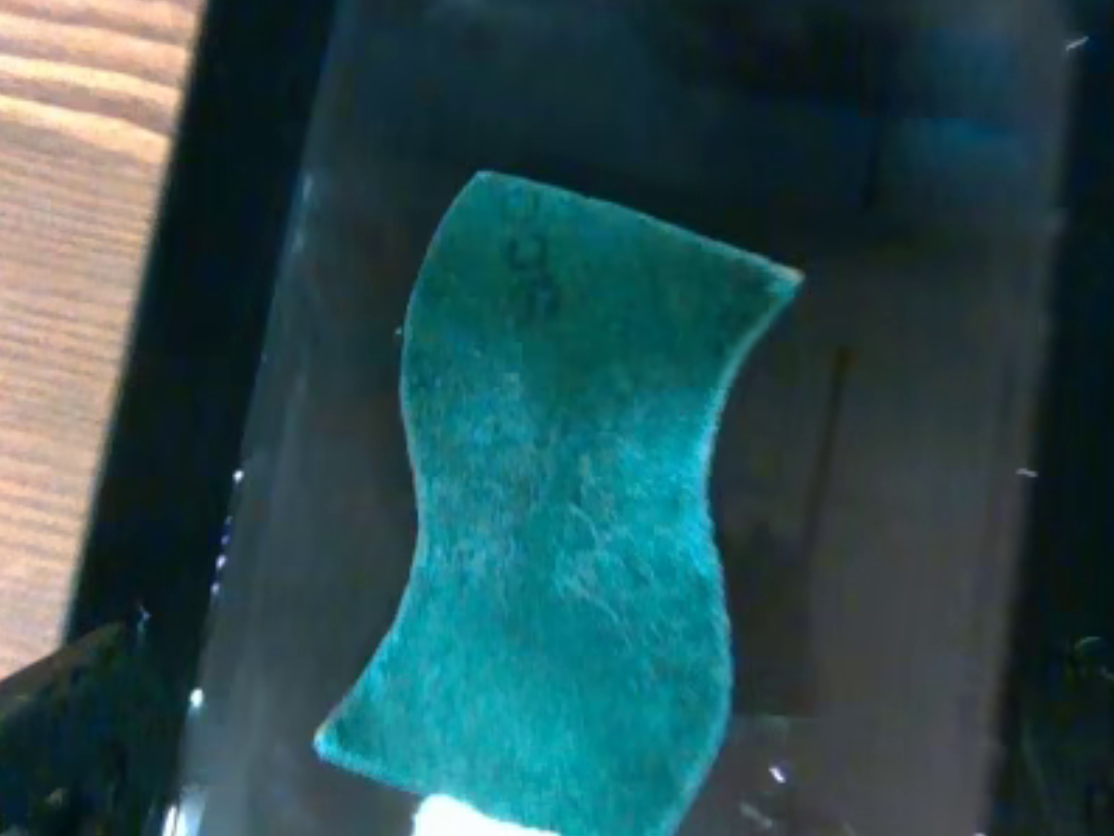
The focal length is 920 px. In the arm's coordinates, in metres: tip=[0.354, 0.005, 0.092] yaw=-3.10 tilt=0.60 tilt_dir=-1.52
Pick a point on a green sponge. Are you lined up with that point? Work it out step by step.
Green sponge: at (537, 702)
Spot straight below the gripper: (595, 592)
Error right in the picture ≈ -0.011 m
Error up in the picture ≈ -0.020 m
Picture right, in the arm's axes = (cos(yaw), sin(yaw)) = (cos(-3.10), sin(-3.10)) = (-0.999, -0.042)
Picture up, in the arm's axes = (-sin(yaw), cos(yaw)) = (0.042, -0.999)
Move = error right * picture right + error up * picture up = -0.011 * (-0.999, -0.042) + (-0.020) * (0.042, -0.999) = (0.010, 0.020) m
New position = tip + move = (0.354, 0.005) + (0.010, 0.020) = (0.364, 0.025) m
Distance to move = sqrt(0.010^2 + 0.020^2) = 0.022 m
Lined up (within 0.02 m)? 0.022 >= 0.02, so no
